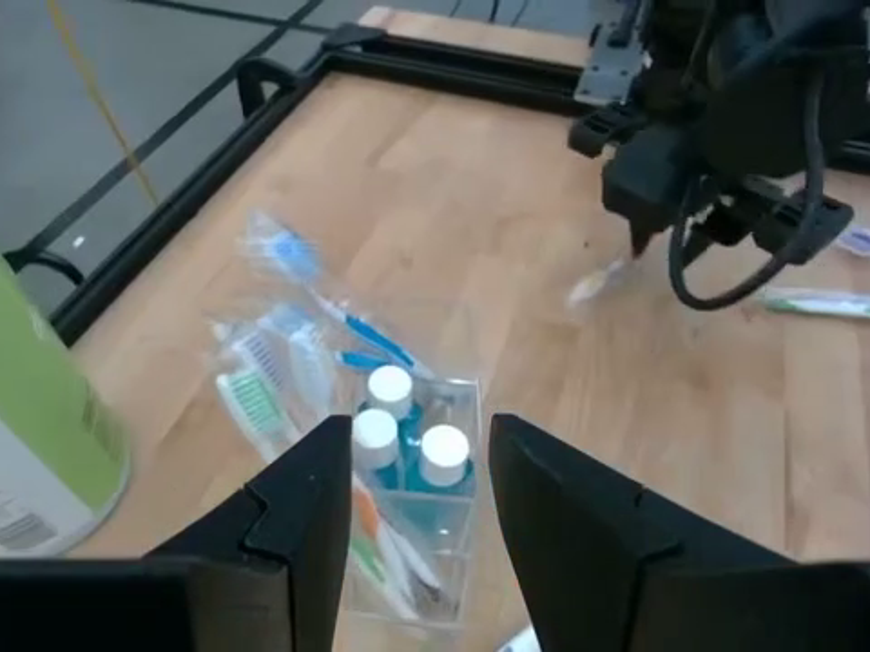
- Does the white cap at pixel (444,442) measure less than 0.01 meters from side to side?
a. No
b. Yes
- a
